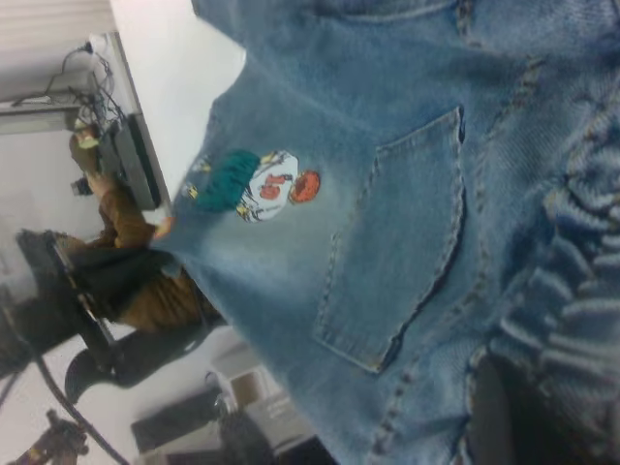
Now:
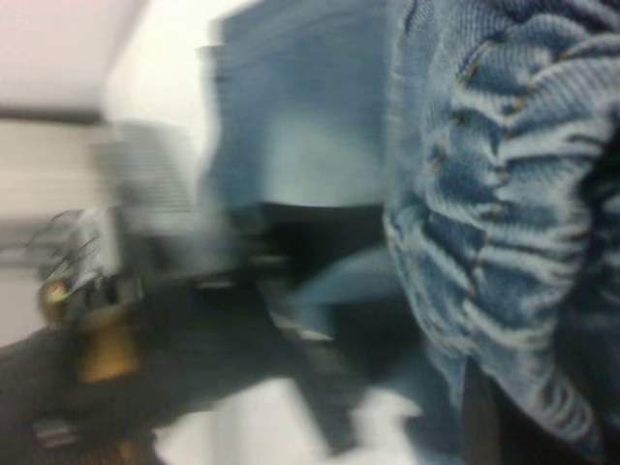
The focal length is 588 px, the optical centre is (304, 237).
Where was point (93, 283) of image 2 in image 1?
[116, 123]
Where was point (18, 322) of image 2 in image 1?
[58, 172]
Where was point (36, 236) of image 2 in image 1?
[53, 82]
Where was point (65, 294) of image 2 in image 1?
[95, 139]
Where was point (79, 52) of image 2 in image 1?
out of view
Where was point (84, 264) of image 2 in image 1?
[105, 106]
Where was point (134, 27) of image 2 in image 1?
out of view
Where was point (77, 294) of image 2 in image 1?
[105, 138]
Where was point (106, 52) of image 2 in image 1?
out of view
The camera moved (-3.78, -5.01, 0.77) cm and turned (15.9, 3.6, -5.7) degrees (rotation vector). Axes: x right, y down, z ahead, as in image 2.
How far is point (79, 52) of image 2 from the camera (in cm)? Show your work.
Match in image 1: out of view, so can't triangulate
Estimated depth ≈ 79.7 cm
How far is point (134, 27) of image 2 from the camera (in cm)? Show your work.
Match in image 1: out of view, so can't triangulate
Estimated depth ≈ 70.9 cm
